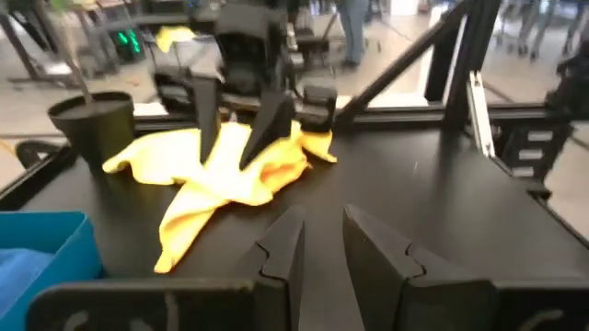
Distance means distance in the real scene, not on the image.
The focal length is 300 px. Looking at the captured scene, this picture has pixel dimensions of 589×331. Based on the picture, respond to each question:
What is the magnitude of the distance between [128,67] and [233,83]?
4048 millimetres

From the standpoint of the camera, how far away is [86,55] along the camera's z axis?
3.665 meters

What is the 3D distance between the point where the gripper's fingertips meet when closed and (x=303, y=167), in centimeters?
35.5

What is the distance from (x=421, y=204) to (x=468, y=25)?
1.125ft

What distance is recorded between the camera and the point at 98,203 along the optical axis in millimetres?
424

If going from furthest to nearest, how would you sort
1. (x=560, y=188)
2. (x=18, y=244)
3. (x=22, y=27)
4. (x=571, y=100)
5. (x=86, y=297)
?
1. (x=22, y=27)
2. (x=560, y=188)
3. (x=571, y=100)
4. (x=18, y=244)
5. (x=86, y=297)

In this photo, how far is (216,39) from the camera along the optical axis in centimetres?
25.5

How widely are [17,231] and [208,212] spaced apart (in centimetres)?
19.6

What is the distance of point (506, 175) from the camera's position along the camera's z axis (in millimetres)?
441

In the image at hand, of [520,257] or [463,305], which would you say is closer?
[463,305]

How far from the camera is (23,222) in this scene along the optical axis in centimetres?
30.7

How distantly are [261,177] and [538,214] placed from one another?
35.9 centimetres

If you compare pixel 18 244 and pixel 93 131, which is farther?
pixel 93 131

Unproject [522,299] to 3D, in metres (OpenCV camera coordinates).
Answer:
(0.027, 0.016, 0.036)

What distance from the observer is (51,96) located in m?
3.027

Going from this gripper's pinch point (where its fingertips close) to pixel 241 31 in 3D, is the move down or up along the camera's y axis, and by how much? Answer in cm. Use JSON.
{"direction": "up", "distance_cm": 13.2}

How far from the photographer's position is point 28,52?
136.80 inches

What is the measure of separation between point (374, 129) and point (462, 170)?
18.2 cm

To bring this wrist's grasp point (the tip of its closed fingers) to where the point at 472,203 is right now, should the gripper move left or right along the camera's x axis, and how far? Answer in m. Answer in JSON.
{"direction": "right", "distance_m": 0.223}

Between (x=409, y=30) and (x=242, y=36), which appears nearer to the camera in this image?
(x=242, y=36)

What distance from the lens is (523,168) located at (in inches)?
25.47

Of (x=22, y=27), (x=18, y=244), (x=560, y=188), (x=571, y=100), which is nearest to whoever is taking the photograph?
(x=18, y=244)

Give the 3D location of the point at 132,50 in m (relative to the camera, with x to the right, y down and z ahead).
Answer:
(-2.105, -1.534, 3.795)

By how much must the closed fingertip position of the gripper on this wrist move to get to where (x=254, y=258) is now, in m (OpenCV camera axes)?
(-0.020, 0.001, -0.043)

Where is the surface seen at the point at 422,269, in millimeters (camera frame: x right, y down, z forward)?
(26, 21, 61)

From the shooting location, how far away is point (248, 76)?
0.926ft

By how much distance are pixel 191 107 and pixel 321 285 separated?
0.718ft
